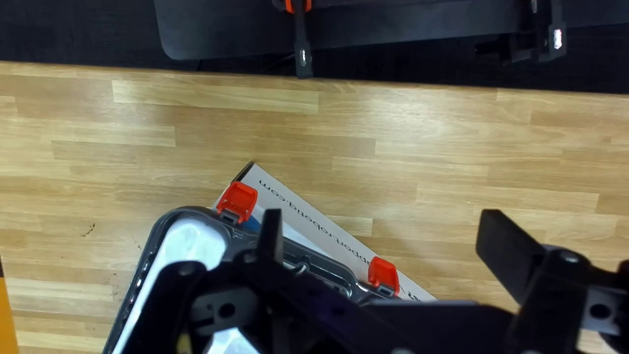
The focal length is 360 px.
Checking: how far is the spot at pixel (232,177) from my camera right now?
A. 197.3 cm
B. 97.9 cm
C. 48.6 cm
C

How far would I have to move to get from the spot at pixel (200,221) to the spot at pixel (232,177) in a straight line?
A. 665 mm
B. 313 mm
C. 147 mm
C

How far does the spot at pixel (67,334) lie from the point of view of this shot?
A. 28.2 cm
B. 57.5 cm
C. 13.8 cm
B

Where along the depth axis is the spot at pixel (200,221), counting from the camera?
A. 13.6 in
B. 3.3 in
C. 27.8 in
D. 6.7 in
A

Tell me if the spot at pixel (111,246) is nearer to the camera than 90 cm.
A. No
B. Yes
B

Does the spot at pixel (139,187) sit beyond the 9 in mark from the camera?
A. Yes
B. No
A

